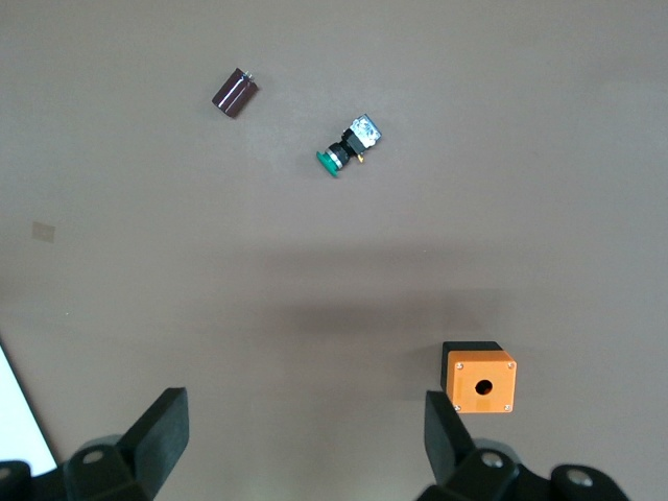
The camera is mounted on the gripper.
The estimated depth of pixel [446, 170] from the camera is 516 mm.
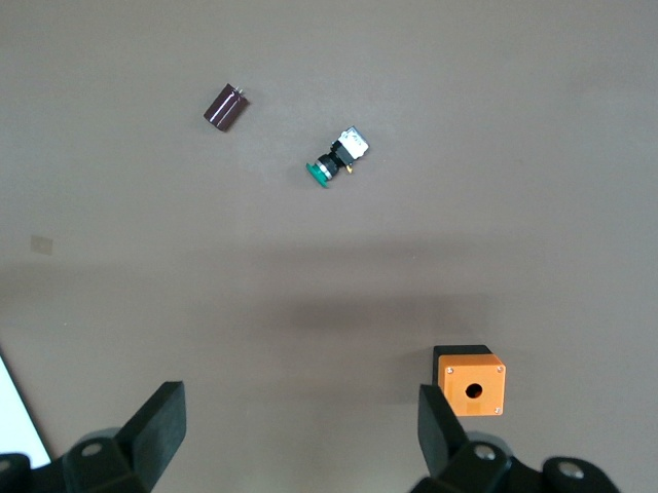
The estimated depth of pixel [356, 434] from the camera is 592 mm.
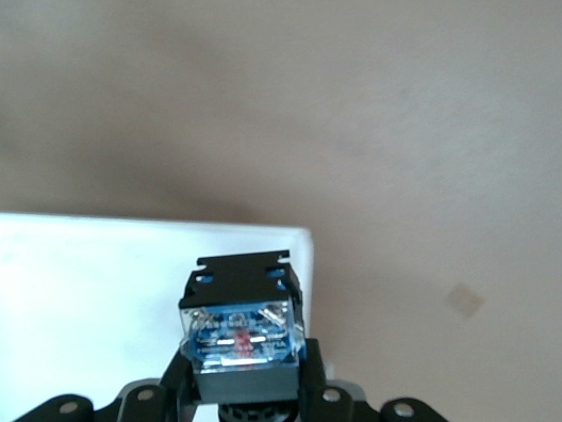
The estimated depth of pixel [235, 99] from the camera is 390 mm.
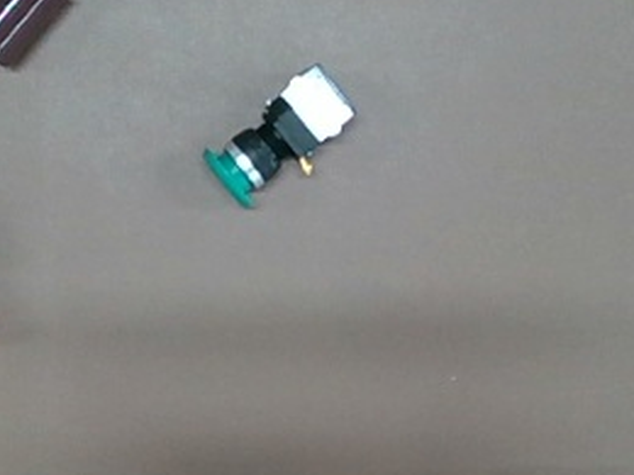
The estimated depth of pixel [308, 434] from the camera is 539 mm.
